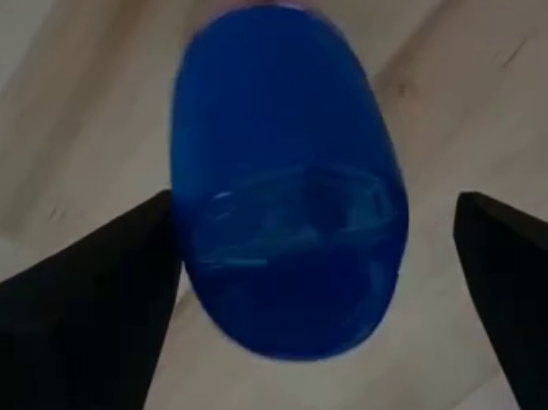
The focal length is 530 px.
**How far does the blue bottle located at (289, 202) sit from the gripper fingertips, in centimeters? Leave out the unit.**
2.4

